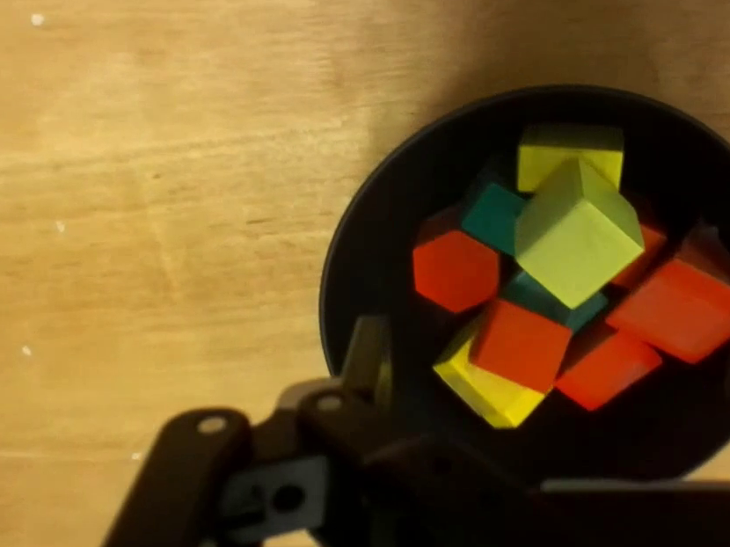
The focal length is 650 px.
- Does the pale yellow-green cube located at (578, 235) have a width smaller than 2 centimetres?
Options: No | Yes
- No
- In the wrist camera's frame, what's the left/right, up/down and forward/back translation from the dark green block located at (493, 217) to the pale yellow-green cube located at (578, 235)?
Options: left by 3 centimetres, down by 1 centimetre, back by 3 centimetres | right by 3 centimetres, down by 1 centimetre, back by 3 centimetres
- right by 3 centimetres, down by 1 centimetre, back by 3 centimetres
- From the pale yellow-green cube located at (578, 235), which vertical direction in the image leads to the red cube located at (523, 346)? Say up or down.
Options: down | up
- down
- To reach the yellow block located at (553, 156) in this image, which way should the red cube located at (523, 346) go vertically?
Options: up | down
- up
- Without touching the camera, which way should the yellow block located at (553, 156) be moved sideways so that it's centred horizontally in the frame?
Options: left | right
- left
